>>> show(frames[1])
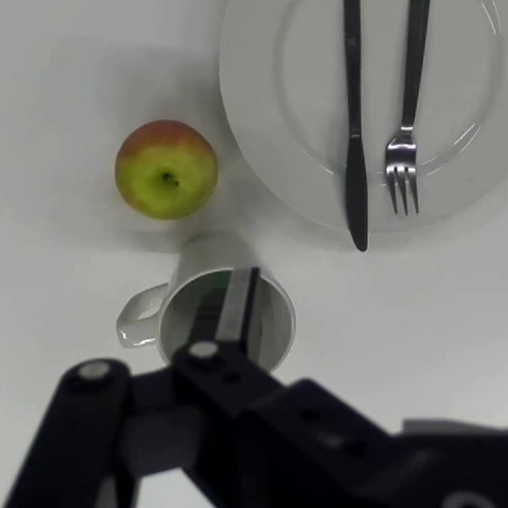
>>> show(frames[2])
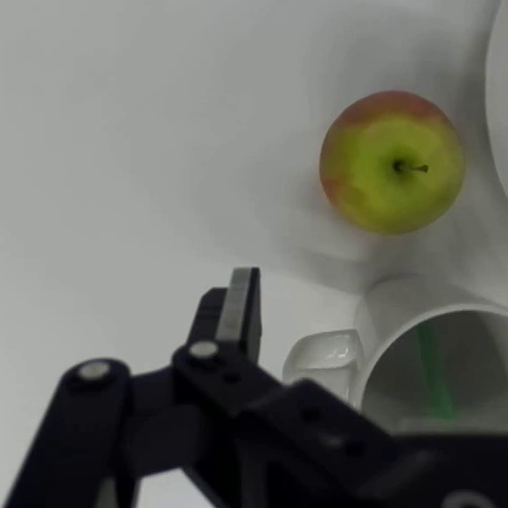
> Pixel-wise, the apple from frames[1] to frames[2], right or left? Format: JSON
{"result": "right"}
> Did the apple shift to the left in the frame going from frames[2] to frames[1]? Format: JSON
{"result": "yes"}
